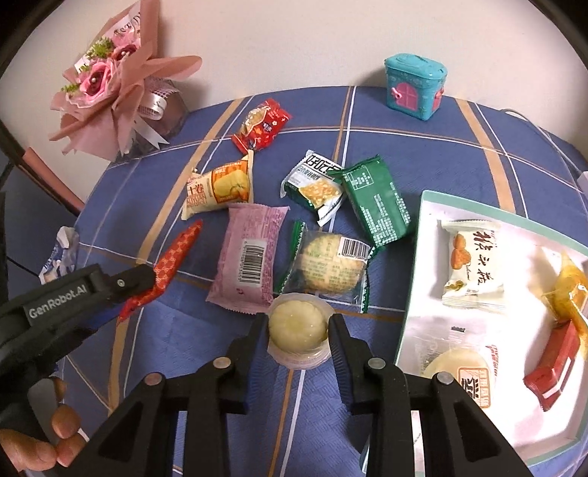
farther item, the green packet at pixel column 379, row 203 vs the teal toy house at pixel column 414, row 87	The teal toy house
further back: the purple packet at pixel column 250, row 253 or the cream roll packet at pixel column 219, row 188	The cream roll packet
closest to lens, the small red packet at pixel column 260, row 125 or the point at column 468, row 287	The point at column 468, row 287
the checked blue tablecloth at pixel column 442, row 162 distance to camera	22.6 cm
